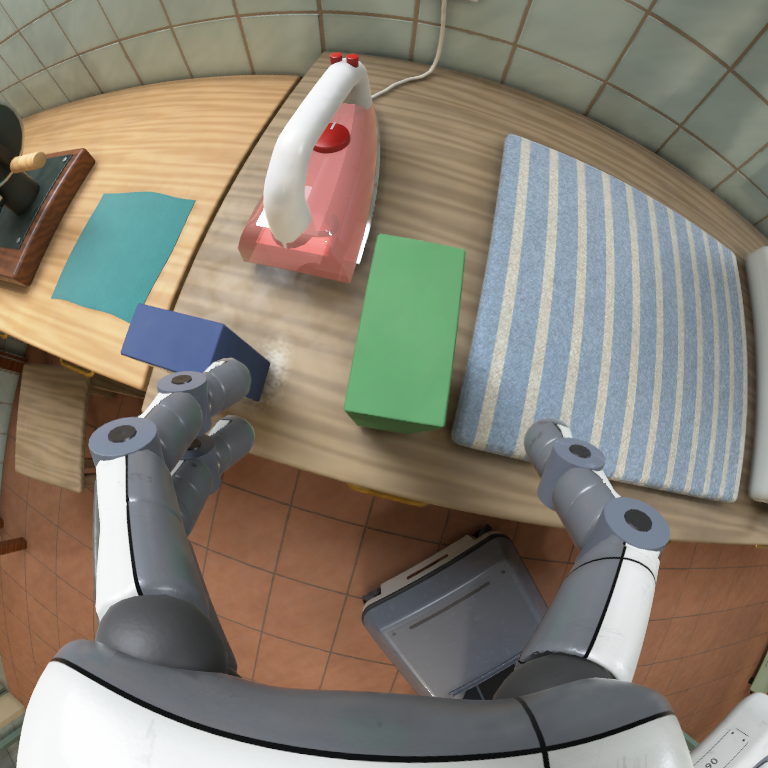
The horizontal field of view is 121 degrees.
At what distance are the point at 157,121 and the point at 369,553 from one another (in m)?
1.264

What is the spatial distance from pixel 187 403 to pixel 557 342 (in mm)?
331

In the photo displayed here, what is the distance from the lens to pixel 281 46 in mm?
417

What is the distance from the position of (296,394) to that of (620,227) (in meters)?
0.429

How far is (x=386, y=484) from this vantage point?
0.324 metres

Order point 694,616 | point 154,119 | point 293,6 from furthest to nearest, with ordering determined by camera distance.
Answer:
point 694,616 → point 154,119 → point 293,6

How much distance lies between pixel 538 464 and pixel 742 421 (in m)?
0.493

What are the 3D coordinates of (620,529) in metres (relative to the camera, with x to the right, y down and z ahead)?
(0.055, 0.034, 0.067)

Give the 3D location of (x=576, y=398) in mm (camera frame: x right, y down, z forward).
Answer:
(188, 14, 321)

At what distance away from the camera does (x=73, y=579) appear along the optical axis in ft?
3.246

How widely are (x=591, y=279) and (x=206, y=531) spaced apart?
1.264 meters

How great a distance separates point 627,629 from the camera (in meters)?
0.042

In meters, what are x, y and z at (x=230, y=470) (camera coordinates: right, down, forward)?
(-0.507, 0.285, 1.105)

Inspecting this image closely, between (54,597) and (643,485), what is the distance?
208.9 centimetres

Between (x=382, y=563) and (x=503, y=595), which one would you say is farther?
(x=382, y=563)

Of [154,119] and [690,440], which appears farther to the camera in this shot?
[154,119]

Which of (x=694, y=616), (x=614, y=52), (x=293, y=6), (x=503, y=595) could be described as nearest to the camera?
(x=614, y=52)

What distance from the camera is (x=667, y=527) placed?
0.217 ft

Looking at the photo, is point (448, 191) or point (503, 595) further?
point (503, 595)

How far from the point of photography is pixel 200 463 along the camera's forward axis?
101mm

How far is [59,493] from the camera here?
3.435ft

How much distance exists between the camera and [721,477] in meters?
0.313

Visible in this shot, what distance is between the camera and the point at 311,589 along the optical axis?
105.4 centimetres
